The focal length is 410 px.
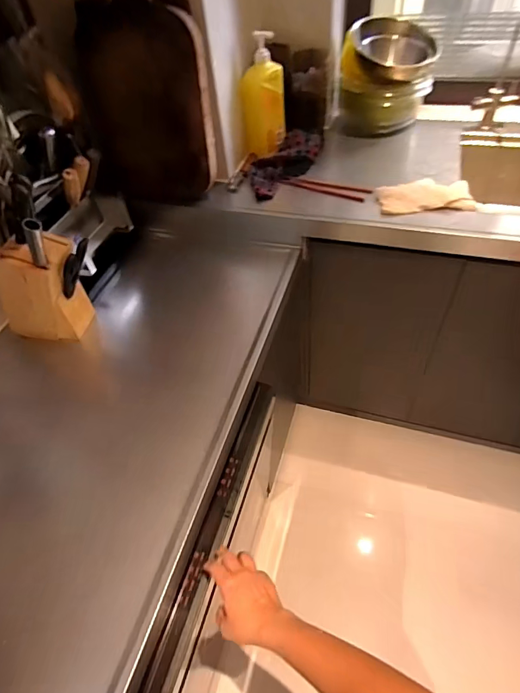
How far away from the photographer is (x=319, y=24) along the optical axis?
127.1 centimetres

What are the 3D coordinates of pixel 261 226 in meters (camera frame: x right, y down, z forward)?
(0.004, -0.346, 1.171)

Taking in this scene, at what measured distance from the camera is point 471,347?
1502mm

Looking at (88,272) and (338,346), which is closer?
(88,272)

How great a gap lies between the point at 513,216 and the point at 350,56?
75.2 centimetres

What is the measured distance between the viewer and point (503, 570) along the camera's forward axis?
1409 millimetres

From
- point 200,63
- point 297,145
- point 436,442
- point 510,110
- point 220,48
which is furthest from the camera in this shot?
point 436,442

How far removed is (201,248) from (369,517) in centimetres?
114.4

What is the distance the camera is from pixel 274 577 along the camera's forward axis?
1.35m

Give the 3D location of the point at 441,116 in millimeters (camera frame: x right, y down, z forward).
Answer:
(567, -718, 1275)

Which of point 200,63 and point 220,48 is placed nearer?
point 200,63

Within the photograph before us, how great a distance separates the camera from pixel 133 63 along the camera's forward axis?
0.92 metres

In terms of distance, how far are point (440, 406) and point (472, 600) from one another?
68.2 cm

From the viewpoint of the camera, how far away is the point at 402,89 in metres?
1.21

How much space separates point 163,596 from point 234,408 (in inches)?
12.30

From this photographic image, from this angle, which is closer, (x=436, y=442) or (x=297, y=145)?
(x=297, y=145)

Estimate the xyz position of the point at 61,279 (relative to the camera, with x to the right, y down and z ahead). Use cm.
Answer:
(-38.7, -13.1, 79.7)

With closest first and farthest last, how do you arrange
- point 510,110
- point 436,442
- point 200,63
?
point 200,63
point 510,110
point 436,442

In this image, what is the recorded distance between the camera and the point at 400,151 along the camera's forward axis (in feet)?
4.50

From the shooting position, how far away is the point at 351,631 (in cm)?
124.1

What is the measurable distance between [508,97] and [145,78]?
40.59 inches

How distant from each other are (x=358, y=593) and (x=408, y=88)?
1567mm

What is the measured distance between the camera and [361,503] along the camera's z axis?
59.80 inches
